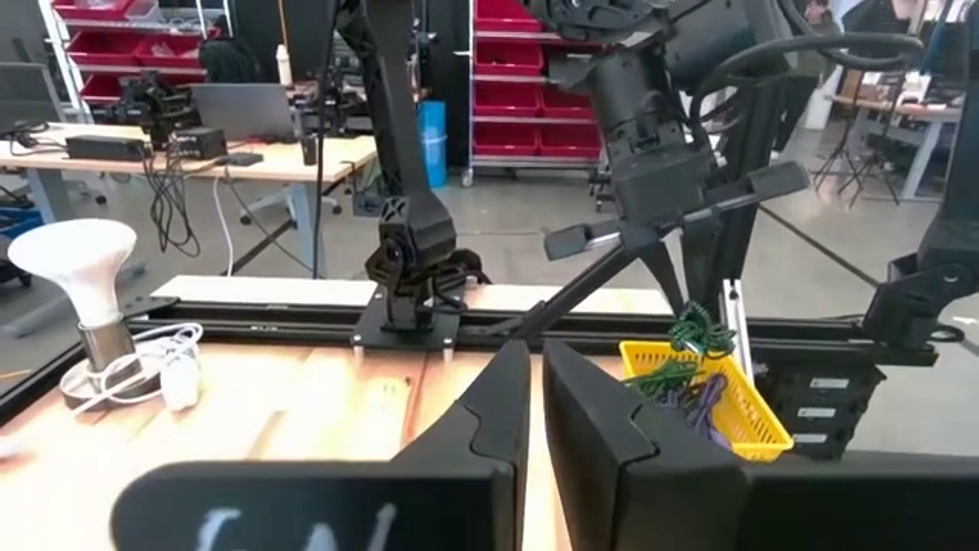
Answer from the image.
The TCP reaches the basket at (x=745, y=421) after a tool-frame translation of 22.1 cm to the right, 22.2 cm down and 28.6 cm forward.
